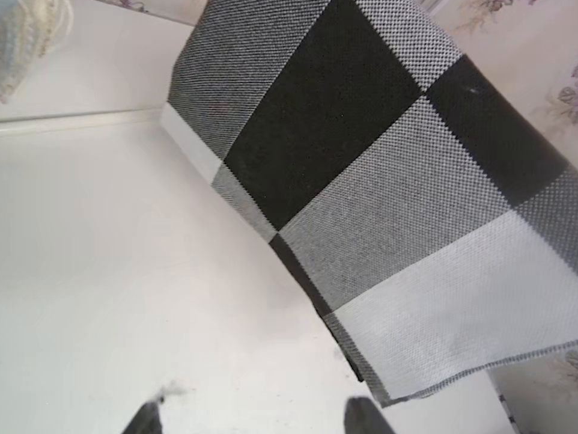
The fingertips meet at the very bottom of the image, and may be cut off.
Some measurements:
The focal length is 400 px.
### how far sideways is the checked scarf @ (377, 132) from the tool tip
Right by 67mm.

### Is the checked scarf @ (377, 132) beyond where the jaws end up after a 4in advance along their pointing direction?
Yes.

